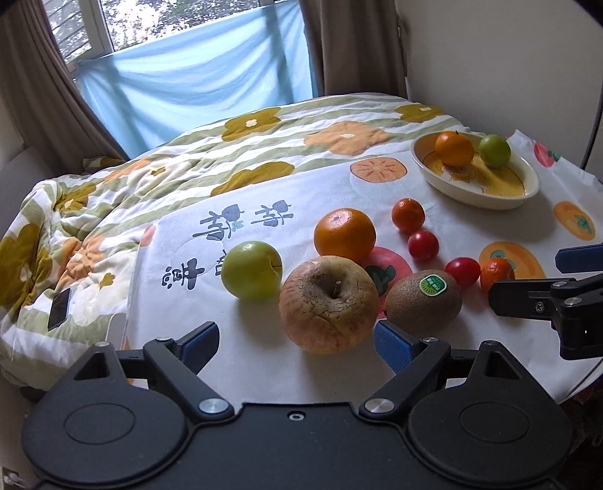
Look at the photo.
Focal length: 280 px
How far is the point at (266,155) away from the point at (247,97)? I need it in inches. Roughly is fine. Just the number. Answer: 33
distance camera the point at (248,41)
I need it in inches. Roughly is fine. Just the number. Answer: 46
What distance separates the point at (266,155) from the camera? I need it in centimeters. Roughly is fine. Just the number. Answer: 84
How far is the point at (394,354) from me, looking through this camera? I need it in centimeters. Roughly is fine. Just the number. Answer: 12
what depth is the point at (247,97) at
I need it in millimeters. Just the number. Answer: 1384
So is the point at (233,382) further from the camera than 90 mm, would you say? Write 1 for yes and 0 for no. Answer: 1
